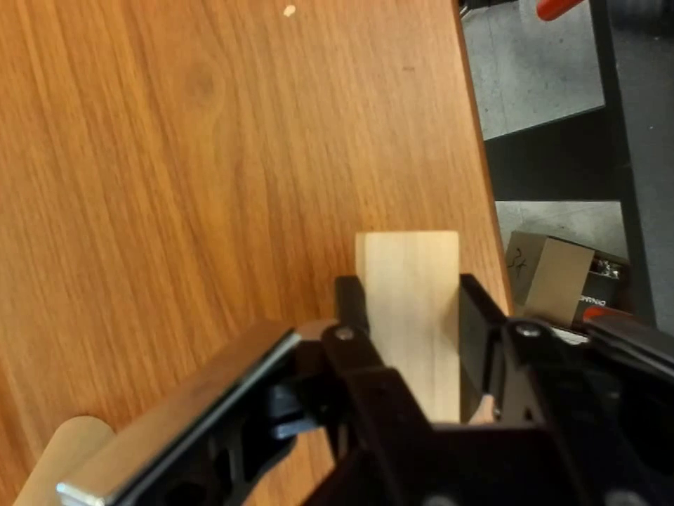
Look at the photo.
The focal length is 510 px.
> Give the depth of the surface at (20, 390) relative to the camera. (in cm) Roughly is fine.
About 23 cm from the camera.
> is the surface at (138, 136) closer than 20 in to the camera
Yes.
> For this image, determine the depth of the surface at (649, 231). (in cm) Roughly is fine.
About 29 cm from the camera.
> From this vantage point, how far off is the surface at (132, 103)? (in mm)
About 226 mm from the camera.
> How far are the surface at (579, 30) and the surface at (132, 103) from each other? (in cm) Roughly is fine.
Approximately 109 cm.
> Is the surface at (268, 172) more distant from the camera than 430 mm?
No.
